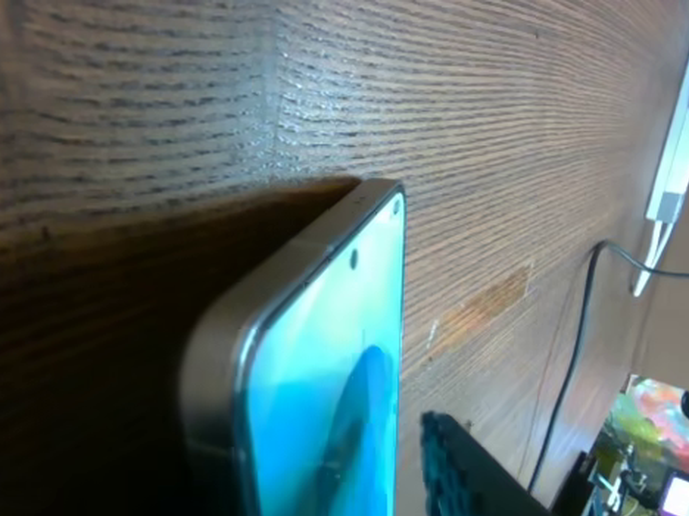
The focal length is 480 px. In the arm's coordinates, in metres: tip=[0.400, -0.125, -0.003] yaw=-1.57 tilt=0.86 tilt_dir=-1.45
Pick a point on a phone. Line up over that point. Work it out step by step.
Phone: at (290, 365)
Going straight down, the gripper lands at: (347, 434)
Gap right in the image ≈ -0.024 m
Gap up in the image ≈ 0.032 m
Image right, in the arm's axes = (cos(yaw), sin(yaw)) = (cos(-1.57), sin(-1.57)) = (0.001, -1.000)
Image up, in the arm's axes = (-sin(yaw), cos(yaw)) = (1.000, 0.001)
Move = gap right × image right + gap up × image up = -0.024 × (0.001, -1.000) + 0.032 × (1.000, 0.001) = (0.032, 0.024) m
Goal = tip + move = (0.400, -0.125) + (0.032, 0.024) = (0.432, -0.101) m
Distance to move = √(0.032² + 0.024²) = 0.040 m
Lined up before the move (within 0.02 m)? 0.040 ≥ 0.02, so no
